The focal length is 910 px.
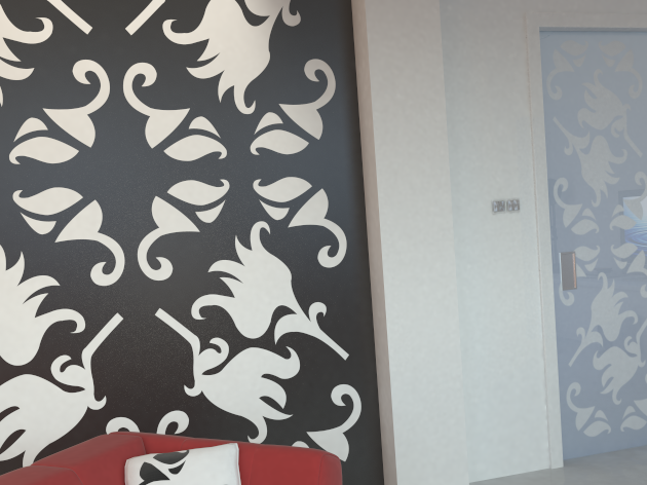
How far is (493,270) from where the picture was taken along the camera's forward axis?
495 cm

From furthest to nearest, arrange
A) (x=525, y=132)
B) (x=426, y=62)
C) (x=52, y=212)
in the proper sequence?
(x=525, y=132)
(x=426, y=62)
(x=52, y=212)

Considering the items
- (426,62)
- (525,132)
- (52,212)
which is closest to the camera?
(52,212)

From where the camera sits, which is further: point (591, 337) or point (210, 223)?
point (591, 337)

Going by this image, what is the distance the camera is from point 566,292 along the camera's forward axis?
17.0ft

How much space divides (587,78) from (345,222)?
5.65ft

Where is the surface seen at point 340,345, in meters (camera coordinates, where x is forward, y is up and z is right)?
(4.70, -0.53, 0.09)

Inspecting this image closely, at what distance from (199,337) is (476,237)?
62.0 inches

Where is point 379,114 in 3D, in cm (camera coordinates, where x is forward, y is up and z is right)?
(455, 64, 28)

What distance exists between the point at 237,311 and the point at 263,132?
0.90 m

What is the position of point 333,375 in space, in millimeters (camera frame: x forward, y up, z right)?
(4692, -687, 51)

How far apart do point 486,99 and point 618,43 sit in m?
0.99

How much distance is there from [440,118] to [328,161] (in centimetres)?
61

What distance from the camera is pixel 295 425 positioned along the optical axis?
183 inches

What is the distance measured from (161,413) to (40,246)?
38.4 inches

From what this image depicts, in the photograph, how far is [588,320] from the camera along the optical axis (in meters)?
5.23

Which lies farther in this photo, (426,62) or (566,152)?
(566,152)

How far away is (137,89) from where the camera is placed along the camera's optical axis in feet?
14.5

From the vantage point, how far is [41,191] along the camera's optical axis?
4288 mm

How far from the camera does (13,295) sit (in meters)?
4.25

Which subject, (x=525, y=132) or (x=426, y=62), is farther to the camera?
(x=525, y=132)

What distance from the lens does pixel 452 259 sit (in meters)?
4.66

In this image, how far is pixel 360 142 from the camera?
15.5 ft
